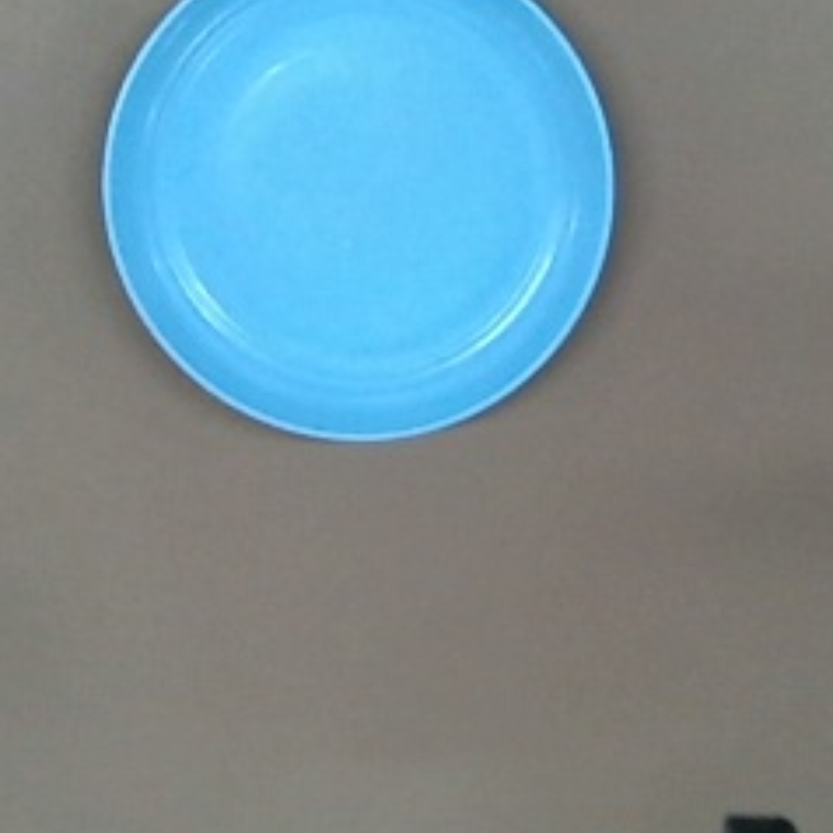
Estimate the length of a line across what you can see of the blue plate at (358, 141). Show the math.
True size ≈ 20.0 cm
Edges: (106, 187), (610, 187)
Size in the image = 610 − 106 = 504 px
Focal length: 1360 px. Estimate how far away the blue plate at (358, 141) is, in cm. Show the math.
Distance from the camera = focal length × true size ÷ size in the image = 1360 × 20.0 ÷ 504 = 54.0 cm
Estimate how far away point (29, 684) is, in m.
0.602
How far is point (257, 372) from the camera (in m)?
0.559
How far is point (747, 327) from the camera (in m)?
0.567
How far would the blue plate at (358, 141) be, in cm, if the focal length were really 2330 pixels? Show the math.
Distance from the camera = focal length × true size ÷ size in the image = 2330 × 20.0 ÷ 504 = 92.5 cm
